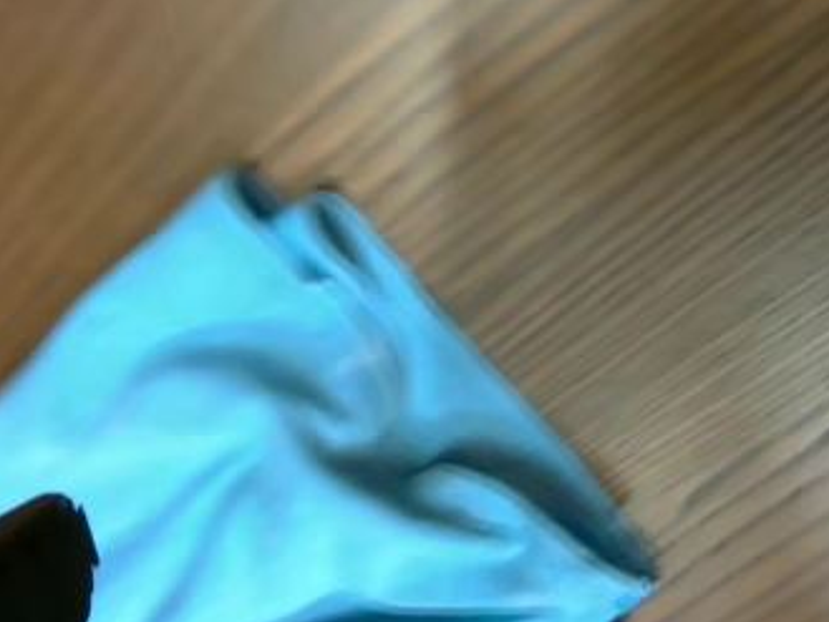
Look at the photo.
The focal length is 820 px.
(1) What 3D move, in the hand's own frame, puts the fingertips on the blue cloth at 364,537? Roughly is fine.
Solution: left by 3 cm, down by 12 cm and forward by 12 cm
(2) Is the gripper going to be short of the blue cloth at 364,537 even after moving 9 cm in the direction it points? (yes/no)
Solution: yes
